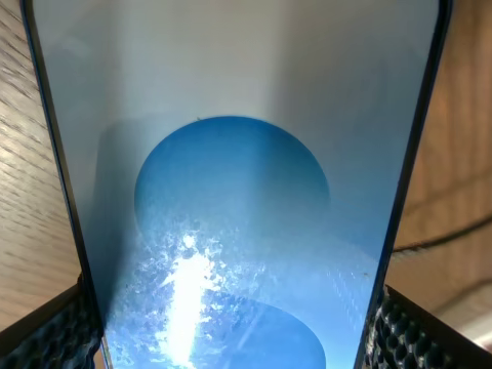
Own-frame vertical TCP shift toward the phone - Up.
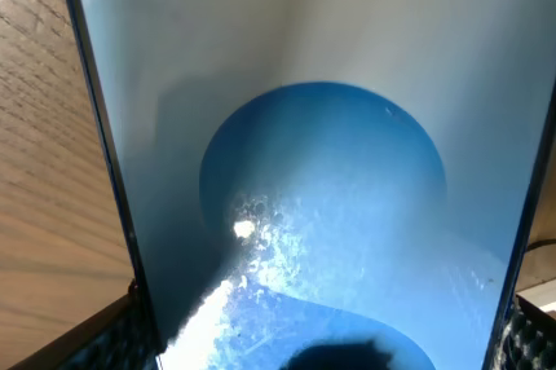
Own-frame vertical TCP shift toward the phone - Up.
